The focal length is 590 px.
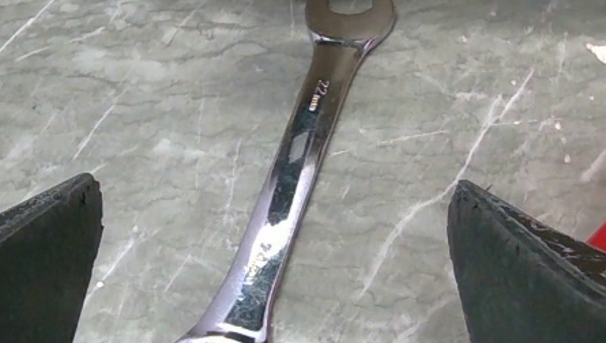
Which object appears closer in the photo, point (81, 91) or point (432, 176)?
point (432, 176)

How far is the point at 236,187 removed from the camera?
0.818ft

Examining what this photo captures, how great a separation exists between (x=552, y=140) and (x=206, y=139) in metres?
0.149

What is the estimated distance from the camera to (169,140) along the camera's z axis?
0.860ft

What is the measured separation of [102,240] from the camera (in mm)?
242

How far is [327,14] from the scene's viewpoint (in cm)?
28.0

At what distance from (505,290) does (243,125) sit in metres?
0.171

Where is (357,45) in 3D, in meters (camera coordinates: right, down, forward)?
(0.025, -0.059, 0.270)

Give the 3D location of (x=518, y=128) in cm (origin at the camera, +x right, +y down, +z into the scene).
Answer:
(9.3, -1.9, 25.3)

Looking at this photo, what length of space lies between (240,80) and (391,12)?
0.080 metres

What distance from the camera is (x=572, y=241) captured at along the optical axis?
0.104 metres

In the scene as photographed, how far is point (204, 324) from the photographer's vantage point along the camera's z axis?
21.8 centimetres

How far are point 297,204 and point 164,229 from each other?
0.056 m

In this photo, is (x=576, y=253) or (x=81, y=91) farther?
(x=81, y=91)

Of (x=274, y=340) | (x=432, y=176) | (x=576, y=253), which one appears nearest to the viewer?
(x=576, y=253)

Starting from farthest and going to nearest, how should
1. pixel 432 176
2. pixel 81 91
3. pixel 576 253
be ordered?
pixel 81 91
pixel 432 176
pixel 576 253

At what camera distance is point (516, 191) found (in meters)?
0.240

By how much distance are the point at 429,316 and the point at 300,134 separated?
9.1 centimetres

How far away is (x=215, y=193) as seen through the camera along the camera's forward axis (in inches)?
9.79

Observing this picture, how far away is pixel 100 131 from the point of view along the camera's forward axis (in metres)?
0.266

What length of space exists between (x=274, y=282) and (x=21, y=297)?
12.6 cm

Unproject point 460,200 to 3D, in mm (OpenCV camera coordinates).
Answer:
(37, 7, 139)

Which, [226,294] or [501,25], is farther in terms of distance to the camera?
[501,25]
